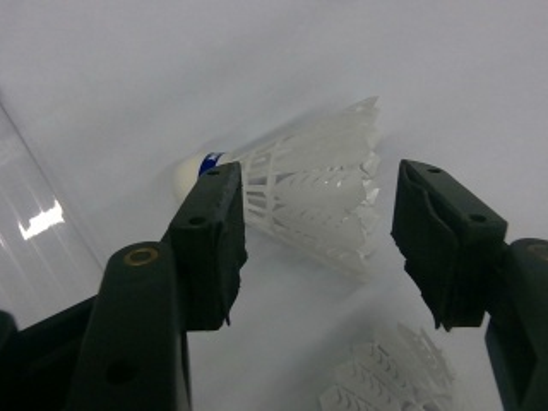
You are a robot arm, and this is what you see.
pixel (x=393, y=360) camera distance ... 0.151 m.
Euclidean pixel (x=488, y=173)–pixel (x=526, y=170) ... 0.017 m.
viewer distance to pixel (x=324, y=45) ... 0.166 m.
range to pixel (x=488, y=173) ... 0.157 m.
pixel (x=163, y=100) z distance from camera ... 0.167 m.
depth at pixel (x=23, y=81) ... 0.171 m.
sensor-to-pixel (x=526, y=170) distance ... 0.156 m.
